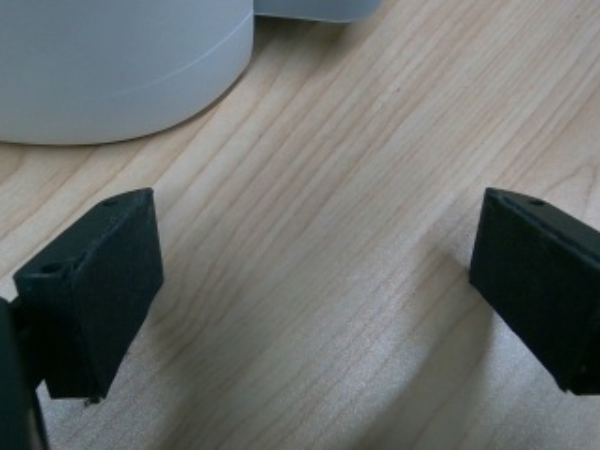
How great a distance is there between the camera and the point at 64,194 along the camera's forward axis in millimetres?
109

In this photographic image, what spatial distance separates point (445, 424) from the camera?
0.291 feet

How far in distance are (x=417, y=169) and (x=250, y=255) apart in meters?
0.053

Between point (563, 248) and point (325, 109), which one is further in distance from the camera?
point (325, 109)

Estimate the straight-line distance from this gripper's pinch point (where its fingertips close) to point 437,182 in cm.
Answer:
3.4

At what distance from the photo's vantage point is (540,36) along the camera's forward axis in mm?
140

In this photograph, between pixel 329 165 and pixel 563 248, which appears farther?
pixel 329 165

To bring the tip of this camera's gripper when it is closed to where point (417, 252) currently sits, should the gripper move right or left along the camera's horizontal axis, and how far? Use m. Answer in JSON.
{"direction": "right", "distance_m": 0.023}

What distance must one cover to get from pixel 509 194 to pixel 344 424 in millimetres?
60

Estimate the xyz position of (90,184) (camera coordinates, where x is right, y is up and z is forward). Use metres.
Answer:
(-0.058, 0.011, 0.110)

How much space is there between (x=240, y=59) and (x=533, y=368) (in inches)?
4.27

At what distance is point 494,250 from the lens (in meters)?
0.084

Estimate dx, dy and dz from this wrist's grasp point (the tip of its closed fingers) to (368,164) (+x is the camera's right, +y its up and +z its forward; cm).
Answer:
(1.2, 1.9, 0.4)

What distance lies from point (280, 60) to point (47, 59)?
0.068 meters

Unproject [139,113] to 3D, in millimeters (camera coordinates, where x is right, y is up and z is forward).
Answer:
(-42, 29, 104)

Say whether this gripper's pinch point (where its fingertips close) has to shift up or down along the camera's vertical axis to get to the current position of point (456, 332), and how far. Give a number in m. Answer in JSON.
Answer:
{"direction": "down", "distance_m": 0.024}

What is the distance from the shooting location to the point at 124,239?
75 mm

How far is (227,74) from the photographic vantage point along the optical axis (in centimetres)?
11.3

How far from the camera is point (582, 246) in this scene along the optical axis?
0.205 feet

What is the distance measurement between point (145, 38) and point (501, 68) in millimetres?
109

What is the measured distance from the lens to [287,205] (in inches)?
4.30

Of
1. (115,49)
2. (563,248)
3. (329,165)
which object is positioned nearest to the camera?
(563,248)

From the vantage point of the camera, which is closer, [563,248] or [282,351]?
[563,248]

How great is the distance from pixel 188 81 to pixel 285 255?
0.051 metres

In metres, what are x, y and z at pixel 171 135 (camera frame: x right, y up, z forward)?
(-0.037, 0.026, 0.117)

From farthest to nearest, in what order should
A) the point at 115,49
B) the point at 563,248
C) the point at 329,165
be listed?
the point at 329,165, the point at 115,49, the point at 563,248

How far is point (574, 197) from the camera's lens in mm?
114
